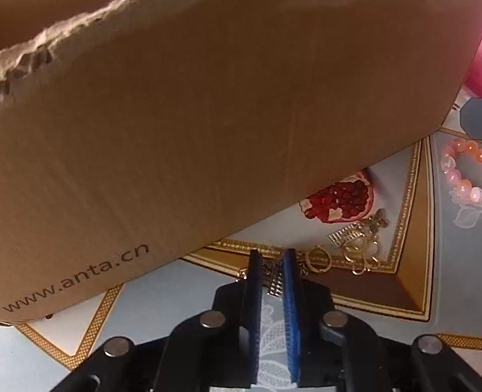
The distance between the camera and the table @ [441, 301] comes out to one hundred sixteen millimetres.
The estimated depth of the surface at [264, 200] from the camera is one hundred thirty-five millimetres.
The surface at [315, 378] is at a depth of sixty-eight millimetres.
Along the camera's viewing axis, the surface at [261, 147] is one hundred six millimetres out.
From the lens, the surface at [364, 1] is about seventy-three millimetres away.
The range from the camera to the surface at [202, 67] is seventy millimetres.
